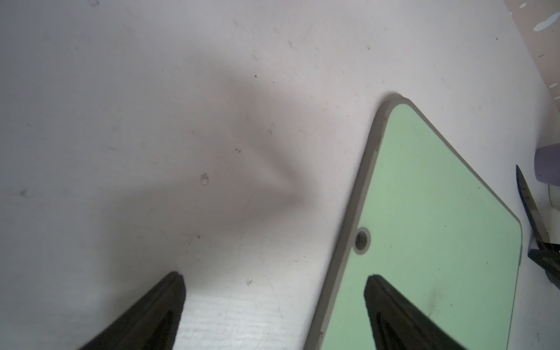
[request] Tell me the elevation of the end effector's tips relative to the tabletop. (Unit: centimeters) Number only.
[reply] 2.0
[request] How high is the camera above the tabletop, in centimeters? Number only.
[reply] 10.6
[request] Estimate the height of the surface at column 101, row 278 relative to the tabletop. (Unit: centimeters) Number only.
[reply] 0.0
